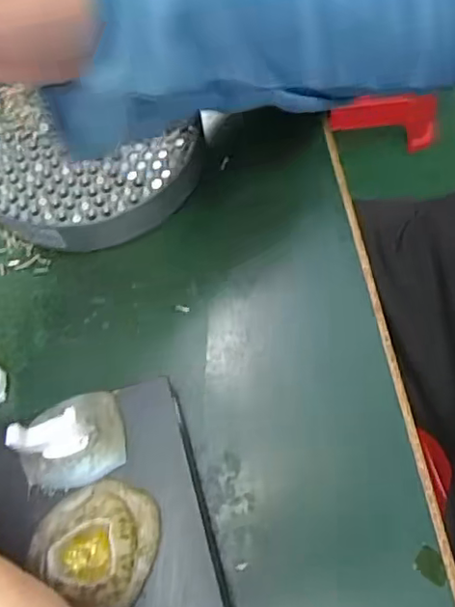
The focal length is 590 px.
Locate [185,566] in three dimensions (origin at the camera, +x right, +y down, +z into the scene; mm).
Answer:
(-13, 88, 206)

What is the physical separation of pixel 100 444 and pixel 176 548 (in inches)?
1.75

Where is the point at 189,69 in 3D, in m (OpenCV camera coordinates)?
(-0.013, -0.084, 0.212)

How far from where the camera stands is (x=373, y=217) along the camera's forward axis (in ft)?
1.639

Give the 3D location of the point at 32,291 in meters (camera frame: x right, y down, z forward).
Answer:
(-0.086, -0.006, 0.279)

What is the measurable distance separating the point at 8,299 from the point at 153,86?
12.4cm

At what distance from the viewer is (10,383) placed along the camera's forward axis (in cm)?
25.8

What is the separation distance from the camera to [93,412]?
224 mm

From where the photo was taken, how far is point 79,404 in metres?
0.226

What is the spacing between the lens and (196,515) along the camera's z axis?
0.216 m

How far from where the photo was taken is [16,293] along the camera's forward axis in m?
0.279

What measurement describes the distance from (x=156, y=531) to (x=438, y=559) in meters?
0.103

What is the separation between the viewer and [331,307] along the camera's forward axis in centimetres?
46.9

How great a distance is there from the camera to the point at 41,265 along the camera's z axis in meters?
0.283

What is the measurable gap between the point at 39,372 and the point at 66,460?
0.060 meters

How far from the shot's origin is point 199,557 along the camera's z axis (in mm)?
208

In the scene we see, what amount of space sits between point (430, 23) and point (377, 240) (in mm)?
251

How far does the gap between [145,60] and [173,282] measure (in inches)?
4.85
